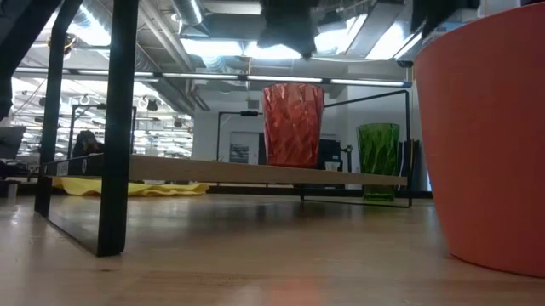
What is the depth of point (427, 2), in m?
0.503
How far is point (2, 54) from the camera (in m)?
0.378
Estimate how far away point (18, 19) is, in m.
0.378
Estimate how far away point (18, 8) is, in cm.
37.8
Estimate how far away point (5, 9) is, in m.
0.377
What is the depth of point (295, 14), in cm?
41.1
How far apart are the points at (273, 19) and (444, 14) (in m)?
0.340
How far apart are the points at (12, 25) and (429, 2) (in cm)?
65.5
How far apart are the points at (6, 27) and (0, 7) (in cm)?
3.0
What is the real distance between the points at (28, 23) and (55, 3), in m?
0.051
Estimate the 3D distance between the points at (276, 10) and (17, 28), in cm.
36.2
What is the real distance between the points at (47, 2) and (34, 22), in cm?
3.5
